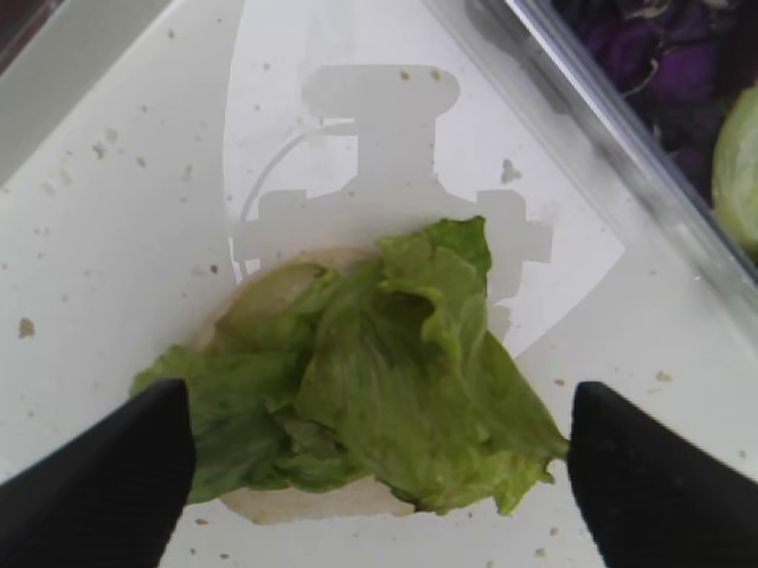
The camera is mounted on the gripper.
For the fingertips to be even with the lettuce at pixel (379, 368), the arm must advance 2.0 centimeters.
